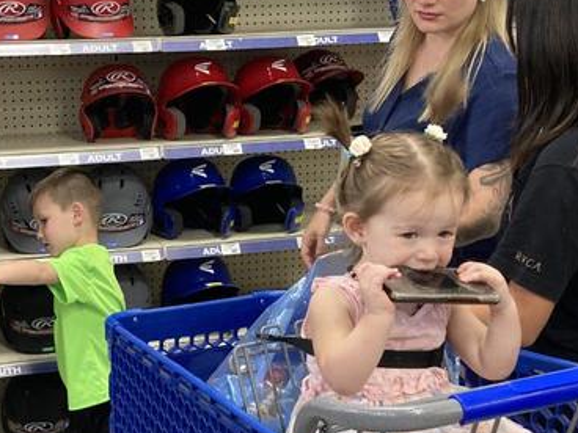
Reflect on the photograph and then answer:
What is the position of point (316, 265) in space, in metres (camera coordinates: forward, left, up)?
(1.90, -0.05, -0.09)

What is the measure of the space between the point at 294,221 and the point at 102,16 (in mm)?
965

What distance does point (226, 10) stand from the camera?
3.62 m

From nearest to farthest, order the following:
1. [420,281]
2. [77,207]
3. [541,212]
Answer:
1. [420,281]
2. [541,212]
3. [77,207]

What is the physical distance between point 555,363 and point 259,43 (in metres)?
2.08

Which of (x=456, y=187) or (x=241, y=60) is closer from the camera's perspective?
(x=456, y=187)

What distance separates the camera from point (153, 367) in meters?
1.76

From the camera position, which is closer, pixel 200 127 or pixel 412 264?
pixel 412 264

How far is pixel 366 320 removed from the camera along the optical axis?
147 centimetres

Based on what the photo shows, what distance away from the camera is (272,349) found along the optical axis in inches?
75.8

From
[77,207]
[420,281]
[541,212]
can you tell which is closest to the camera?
[420,281]

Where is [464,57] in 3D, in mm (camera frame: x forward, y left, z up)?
(2175, -344, 314)

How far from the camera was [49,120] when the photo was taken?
3951 millimetres

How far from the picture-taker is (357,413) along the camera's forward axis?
49.0 inches

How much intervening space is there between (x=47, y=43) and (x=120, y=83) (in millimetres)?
338

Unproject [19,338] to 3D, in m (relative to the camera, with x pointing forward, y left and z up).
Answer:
(3.47, 0.89, -0.40)

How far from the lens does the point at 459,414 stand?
1.24 m

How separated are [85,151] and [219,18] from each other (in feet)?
2.19

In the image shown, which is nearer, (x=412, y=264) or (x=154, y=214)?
(x=412, y=264)

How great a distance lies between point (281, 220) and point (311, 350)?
88.0 inches

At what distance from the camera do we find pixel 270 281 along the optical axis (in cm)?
437

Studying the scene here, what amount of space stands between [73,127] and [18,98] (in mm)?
229

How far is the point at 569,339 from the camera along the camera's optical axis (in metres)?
2.10
